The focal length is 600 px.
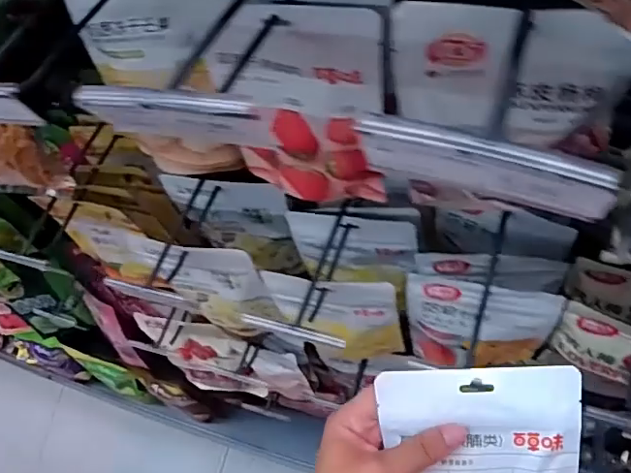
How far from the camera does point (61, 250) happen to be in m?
0.957

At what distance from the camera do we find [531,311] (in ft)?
1.873

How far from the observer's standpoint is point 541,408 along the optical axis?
34.6 cm

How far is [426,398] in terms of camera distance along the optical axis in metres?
0.369

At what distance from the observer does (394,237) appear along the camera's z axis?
0.631 metres

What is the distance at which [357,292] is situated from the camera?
0.599 meters

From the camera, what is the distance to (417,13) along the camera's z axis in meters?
0.347

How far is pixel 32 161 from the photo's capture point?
55.4 cm
